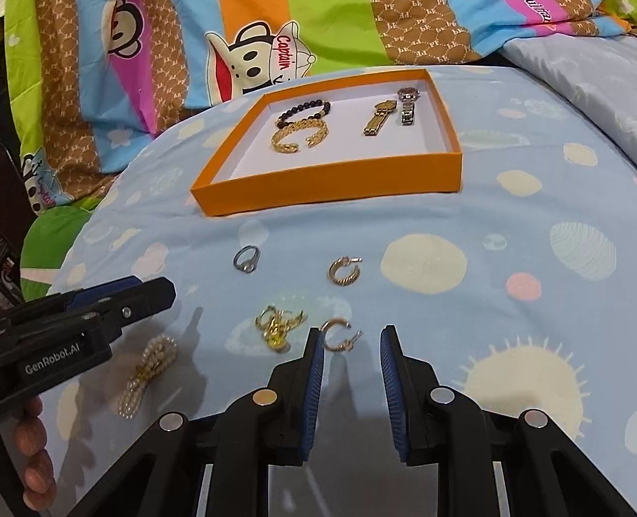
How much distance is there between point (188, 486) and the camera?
2.14 inches

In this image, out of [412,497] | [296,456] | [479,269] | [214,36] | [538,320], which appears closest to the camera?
[296,456]

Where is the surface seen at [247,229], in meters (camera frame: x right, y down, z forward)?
(-0.054, -0.022, 0.230)

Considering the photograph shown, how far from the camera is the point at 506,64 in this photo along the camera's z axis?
367 mm

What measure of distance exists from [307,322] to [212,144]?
30.6cm

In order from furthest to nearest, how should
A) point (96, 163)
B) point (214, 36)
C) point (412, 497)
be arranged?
point (96, 163) > point (214, 36) > point (412, 497)

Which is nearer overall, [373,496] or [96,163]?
[373,496]

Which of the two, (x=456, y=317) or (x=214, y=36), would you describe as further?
(x=214, y=36)

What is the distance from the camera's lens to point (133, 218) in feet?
1.034

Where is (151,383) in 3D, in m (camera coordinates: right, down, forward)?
(-0.110, 0.080, 0.169)

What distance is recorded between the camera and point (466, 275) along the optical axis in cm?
15.3

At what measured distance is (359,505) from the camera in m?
0.100

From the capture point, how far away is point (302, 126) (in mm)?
321

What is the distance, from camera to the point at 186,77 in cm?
53.5

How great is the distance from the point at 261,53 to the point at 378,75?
0.280 metres

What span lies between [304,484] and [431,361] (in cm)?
8.2

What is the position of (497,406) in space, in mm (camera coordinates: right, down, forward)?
(77, 65, 108)

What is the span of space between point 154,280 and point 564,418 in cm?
21.9

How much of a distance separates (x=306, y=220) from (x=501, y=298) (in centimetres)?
13.7

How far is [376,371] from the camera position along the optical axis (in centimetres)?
13.7

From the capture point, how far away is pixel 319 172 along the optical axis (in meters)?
0.205

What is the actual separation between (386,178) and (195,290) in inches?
6.02
